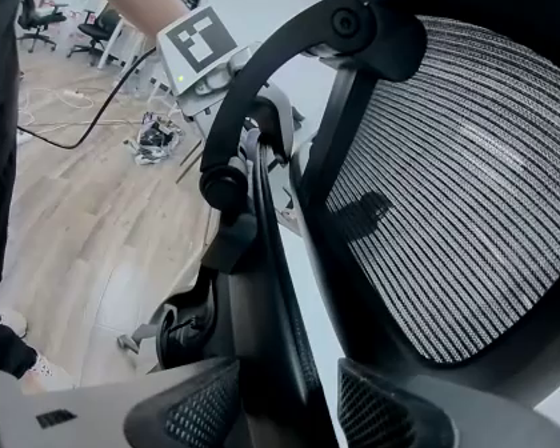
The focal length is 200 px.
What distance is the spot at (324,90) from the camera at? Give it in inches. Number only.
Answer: 106.2
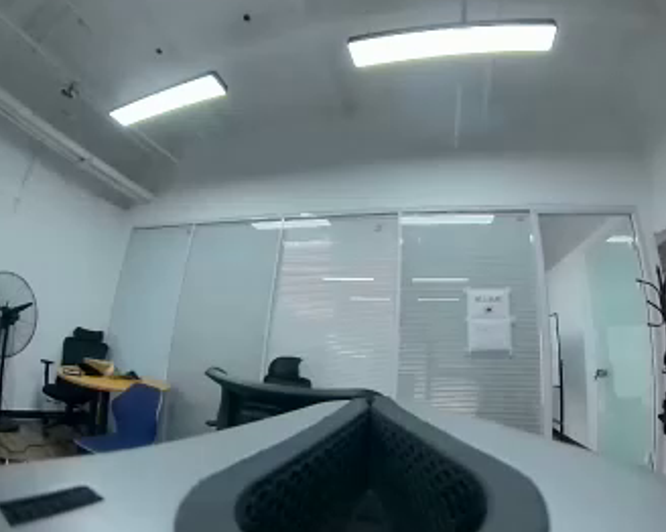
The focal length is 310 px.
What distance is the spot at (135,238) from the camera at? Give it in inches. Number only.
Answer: 124.0
